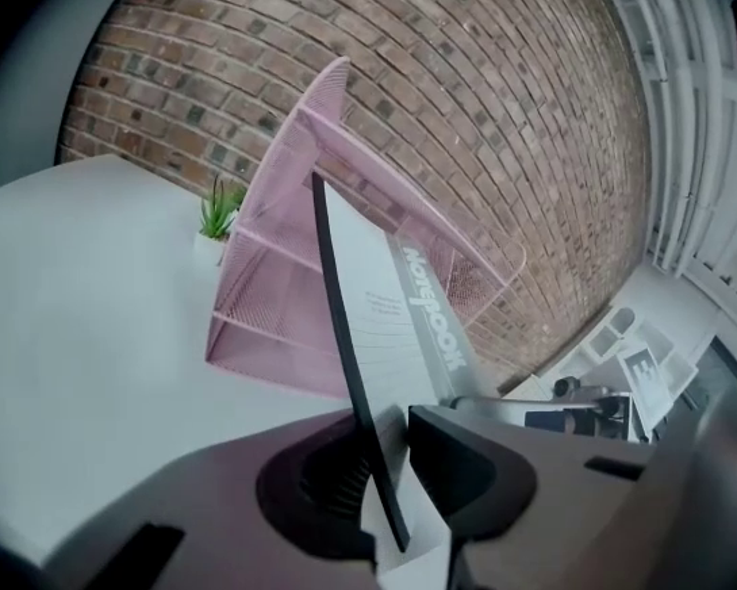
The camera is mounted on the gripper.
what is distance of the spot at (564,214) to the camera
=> About 613 mm
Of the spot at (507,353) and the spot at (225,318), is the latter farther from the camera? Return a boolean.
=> False
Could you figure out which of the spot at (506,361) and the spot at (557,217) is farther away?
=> The spot at (506,361)
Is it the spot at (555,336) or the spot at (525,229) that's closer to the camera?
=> The spot at (525,229)
